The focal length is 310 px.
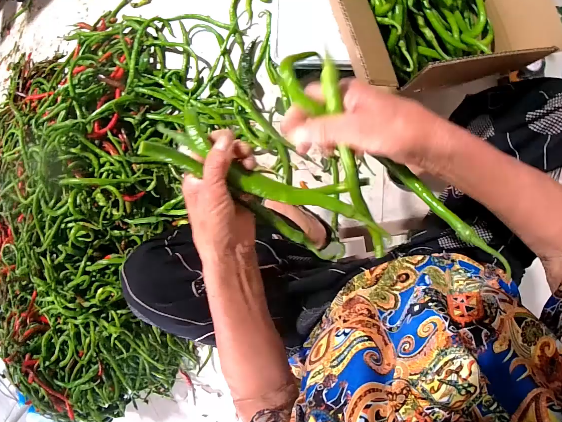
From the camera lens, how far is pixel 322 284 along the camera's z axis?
0.383 metres

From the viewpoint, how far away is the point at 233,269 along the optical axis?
0.297 meters

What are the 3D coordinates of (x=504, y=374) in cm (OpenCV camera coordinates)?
(17.0, 13.3, 16.7)

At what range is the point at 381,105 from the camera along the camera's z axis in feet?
0.724

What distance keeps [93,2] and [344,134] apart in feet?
2.992

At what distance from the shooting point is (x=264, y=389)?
1.052 ft

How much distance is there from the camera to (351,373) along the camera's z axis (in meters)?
0.251

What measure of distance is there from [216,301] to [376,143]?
0.217m

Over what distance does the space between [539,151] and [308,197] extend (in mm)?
283

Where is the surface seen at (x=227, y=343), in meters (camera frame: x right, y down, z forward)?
(-0.063, 0.147, 0.315)

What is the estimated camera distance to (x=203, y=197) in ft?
0.907

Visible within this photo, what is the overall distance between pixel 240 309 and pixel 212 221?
9.9cm

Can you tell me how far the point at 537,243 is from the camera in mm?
221

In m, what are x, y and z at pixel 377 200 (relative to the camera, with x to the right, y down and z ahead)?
(0.217, -0.023, 0.665)

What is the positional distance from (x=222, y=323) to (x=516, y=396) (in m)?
0.286

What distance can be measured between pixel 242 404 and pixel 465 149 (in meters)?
0.365

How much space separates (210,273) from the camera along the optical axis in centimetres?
29.3

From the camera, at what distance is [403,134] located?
0.217 meters
